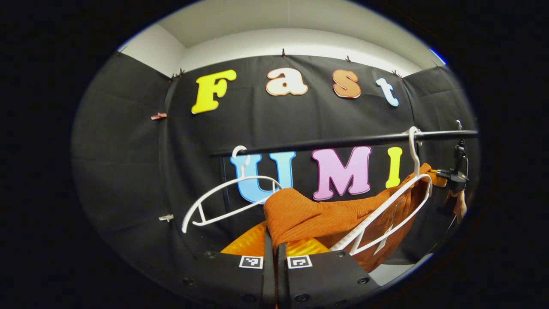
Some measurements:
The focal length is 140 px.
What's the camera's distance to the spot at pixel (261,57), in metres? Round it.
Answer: Around 0.68 metres
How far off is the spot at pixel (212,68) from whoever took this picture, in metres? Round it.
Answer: Around 0.69 metres
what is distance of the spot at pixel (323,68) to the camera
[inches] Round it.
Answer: Around 25 inches
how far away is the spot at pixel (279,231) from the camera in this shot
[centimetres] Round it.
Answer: Around 10 centimetres
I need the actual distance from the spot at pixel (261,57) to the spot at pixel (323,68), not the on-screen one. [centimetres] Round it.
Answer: Around 41 centimetres
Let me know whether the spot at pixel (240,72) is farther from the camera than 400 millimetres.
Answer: Yes
